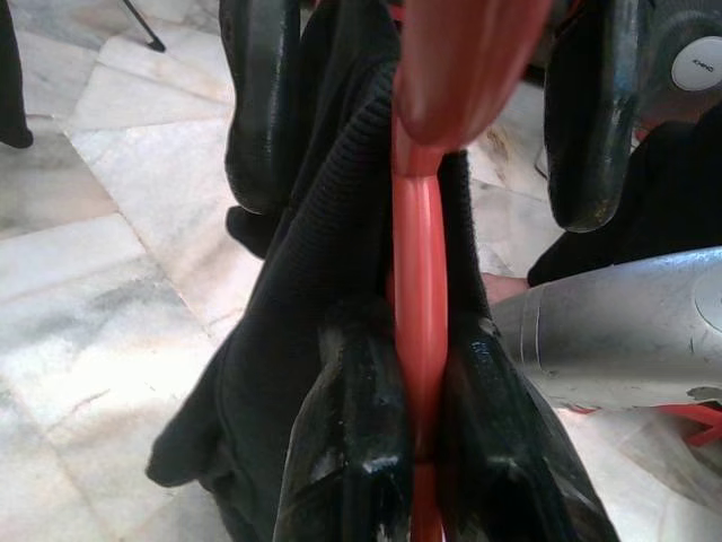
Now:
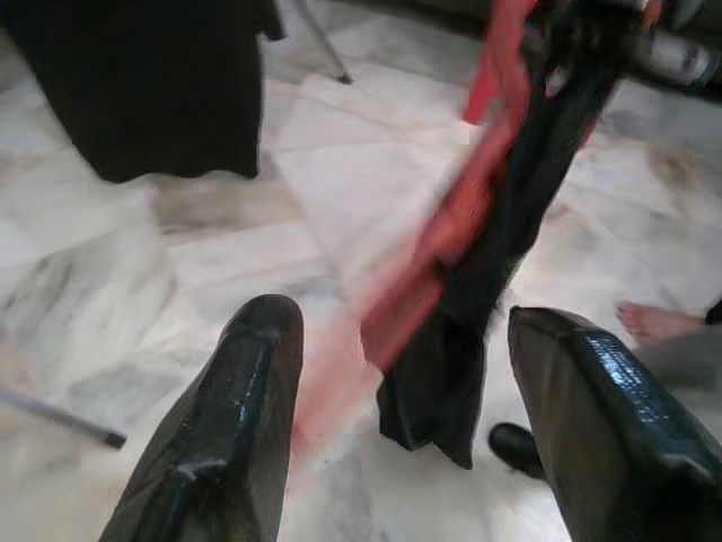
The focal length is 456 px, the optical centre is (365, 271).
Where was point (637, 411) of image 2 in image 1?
on the gripper
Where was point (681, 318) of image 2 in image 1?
[509, 281]
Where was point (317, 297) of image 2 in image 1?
[143, 303]
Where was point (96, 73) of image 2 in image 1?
out of view
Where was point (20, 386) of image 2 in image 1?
out of view
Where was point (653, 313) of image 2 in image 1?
[488, 278]
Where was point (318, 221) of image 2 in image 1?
[136, 215]
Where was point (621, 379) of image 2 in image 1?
on the gripper
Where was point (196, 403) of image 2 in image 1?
on the gripper
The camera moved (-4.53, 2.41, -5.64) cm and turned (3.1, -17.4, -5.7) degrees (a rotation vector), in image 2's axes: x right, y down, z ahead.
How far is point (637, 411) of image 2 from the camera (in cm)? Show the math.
In image 1: it moves with the camera, so can't triangulate
Estimated depth ≈ 6.1 cm
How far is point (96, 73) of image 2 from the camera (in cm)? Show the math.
In image 1: out of view, so can't triangulate
Estimated depth ≈ 81.7 cm
